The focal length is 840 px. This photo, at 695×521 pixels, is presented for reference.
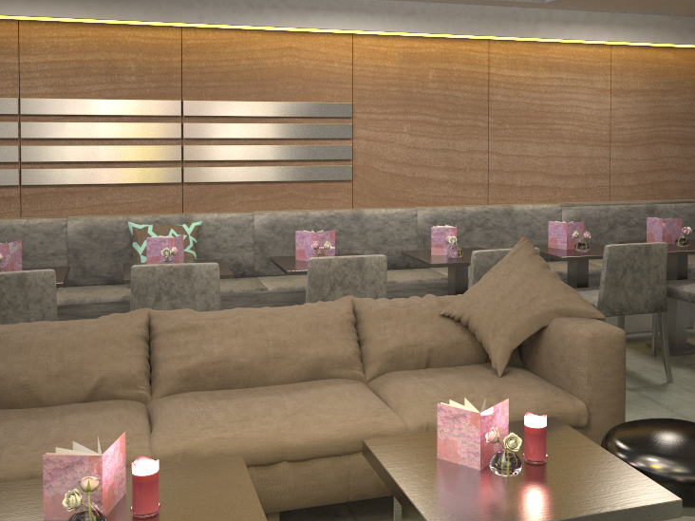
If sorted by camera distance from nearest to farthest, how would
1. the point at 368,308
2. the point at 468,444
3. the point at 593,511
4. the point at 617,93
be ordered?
the point at 593,511 → the point at 468,444 → the point at 368,308 → the point at 617,93

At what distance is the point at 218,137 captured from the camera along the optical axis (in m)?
5.17

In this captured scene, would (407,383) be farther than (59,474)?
Yes

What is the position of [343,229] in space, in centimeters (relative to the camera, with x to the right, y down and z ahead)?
(-3, -20, 530)

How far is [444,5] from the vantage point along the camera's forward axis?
17.2 ft

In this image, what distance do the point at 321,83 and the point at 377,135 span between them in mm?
499

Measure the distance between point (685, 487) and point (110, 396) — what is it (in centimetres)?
191

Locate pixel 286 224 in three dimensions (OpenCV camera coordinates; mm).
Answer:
(-375, -224, 5201)

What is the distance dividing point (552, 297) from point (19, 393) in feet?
6.37

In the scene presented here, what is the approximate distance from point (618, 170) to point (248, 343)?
3.74 metres

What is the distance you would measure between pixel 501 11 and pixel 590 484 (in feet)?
12.5

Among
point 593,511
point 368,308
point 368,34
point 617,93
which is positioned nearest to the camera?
point 593,511

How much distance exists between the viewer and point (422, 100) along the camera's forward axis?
5493 millimetres

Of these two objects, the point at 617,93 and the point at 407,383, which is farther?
the point at 617,93

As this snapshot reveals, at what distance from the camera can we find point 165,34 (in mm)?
5016

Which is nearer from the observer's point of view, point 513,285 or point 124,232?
point 513,285

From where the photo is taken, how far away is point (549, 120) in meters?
5.76

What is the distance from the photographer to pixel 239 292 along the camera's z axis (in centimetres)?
479

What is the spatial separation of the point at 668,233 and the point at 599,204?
29.5 inches

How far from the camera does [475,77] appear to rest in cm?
556

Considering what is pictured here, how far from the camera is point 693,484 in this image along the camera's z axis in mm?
2346

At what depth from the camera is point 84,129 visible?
4968mm

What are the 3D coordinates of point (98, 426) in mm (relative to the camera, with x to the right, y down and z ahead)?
(-789, 521, 2814)
